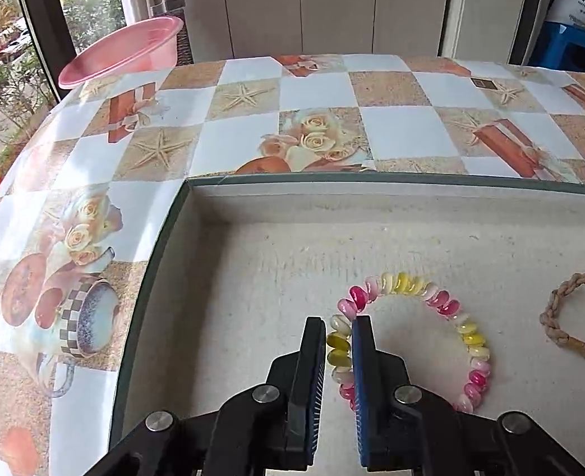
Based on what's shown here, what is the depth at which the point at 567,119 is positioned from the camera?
243 mm

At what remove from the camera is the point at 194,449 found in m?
0.065

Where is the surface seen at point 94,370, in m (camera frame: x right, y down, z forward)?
(-0.105, 0.067, 0.149)

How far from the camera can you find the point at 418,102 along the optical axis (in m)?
0.262

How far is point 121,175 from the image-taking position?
0.764 ft

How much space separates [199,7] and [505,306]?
4.649 feet

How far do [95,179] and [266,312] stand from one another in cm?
17.4

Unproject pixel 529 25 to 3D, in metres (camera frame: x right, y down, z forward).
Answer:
(0.902, -0.857, 0.935)

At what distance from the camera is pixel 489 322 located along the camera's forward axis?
142mm

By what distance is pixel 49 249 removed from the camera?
19.3 centimetres

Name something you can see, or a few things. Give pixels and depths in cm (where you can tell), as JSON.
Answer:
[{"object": "bead bracelet", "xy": [448, 303]}, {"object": "tray", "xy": [247, 202], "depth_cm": 18.4}, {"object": "table", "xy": [392, 118], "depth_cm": 24.9}]

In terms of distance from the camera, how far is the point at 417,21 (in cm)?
112.9

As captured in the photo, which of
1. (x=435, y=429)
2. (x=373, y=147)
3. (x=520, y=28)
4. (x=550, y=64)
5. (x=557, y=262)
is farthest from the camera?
(x=550, y=64)

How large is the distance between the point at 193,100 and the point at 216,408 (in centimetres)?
25.8

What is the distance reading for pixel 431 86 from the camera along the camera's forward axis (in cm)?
28.0

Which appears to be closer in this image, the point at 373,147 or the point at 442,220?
the point at 442,220

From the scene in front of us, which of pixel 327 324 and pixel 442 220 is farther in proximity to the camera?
pixel 442 220

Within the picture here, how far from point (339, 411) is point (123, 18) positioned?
5.170ft
